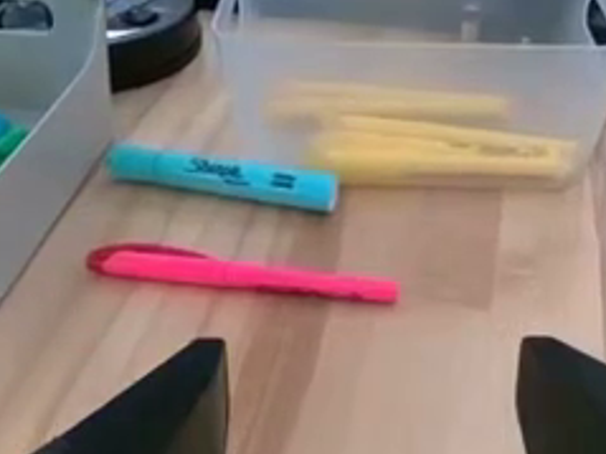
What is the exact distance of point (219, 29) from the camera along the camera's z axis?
39.3 cm

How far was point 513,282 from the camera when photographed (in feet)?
1.176

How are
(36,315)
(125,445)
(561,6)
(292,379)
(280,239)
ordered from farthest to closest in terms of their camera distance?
(561,6)
(280,239)
(36,315)
(292,379)
(125,445)

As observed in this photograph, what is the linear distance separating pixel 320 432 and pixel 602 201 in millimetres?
197

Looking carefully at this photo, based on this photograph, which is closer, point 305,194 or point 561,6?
point 305,194

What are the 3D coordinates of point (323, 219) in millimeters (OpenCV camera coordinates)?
(10, -3, 397)

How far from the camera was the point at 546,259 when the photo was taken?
37.0 cm

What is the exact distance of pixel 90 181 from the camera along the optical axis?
1.397ft

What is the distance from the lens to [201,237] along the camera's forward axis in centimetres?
38.8

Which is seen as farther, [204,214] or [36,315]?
[204,214]

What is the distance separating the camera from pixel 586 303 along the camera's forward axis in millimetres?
347

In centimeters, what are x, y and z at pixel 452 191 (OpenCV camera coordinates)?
(7.5, -1.8, 41.3)

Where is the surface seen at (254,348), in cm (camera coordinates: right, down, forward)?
(-1.9, 4.9, 33.0)

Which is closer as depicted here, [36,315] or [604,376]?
[604,376]

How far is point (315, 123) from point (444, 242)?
0.092 m

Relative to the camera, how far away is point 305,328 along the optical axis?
0.339m

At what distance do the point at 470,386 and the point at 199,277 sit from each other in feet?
0.409

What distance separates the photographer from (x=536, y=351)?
103 millimetres

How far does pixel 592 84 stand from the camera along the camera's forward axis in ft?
1.243

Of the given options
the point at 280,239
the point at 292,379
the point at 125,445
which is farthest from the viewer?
the point at 280,239

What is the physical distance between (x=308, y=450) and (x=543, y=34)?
1.080ft

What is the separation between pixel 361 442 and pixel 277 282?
0.284ft

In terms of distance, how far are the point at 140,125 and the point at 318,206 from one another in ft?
0.436
